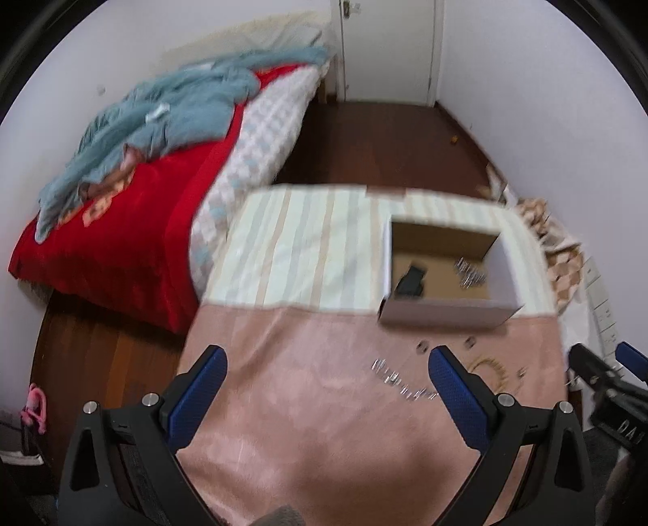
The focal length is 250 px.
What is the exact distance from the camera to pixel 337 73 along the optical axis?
1645 mm

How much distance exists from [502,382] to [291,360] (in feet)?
0.922

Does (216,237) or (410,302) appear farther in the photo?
(216,237)

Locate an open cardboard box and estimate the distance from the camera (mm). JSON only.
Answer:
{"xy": [446, 314], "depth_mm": 263}

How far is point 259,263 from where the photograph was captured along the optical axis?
367 millimetres

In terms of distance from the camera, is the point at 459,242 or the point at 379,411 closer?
the point at 379,411

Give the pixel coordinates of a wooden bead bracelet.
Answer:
[492,370]

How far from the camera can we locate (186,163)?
0.470 metres

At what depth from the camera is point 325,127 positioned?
1.534m

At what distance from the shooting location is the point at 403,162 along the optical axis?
4.096 ft

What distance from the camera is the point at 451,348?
28.0 centimetres

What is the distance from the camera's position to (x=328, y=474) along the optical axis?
0.687 feet

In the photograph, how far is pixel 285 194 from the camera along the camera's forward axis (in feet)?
1.486

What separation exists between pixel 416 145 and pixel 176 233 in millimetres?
1510

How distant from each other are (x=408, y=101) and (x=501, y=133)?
1198 millimetres

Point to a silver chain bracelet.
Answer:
(401, 382)

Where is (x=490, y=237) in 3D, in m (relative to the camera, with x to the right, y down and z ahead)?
(0.237, -0.054, 0.299)

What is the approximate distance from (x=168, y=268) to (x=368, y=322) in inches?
13.83

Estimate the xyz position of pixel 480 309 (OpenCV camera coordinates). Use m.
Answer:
(0.176, 0.039, 0.242)

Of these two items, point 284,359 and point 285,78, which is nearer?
point 284,359
